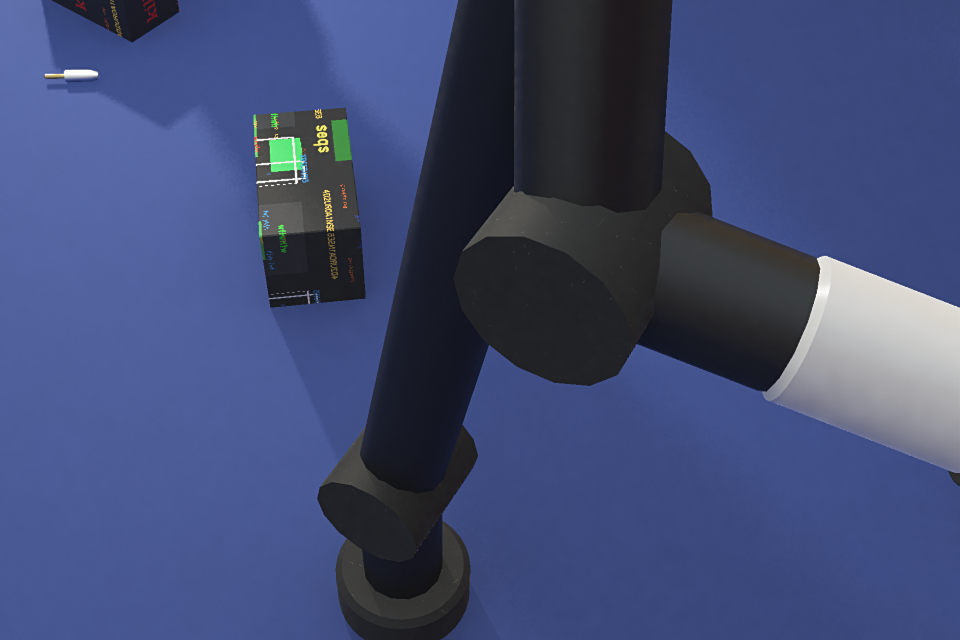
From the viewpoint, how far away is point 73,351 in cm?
89.1

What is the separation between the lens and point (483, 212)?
1.525ft

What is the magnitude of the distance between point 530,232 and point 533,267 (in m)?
0.012

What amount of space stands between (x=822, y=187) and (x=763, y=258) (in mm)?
669

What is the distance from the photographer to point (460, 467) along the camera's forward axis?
67.0cm

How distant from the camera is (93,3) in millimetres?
1128

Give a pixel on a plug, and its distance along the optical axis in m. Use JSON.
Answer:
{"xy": [75, 76], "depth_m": 1.084}

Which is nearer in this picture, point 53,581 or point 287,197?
point 53,581

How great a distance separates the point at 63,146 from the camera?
3.398ft

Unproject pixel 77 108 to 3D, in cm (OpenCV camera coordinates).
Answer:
(-34.4, -18.1, 106.8)

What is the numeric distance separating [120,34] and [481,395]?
521 mm

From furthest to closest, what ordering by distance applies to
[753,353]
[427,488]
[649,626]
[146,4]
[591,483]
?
1. [146,4]
2. [591,483]
3. [649,626]
4. [427,488]
5. [753,353]

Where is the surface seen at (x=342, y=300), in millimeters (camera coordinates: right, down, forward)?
(-102, -14, 928)

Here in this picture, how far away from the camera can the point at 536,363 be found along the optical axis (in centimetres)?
40.4

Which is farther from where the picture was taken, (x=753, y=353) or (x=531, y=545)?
(x=531, y=545)

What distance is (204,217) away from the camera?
984mm

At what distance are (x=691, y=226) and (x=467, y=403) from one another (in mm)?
228

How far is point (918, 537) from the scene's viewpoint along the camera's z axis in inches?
31.68
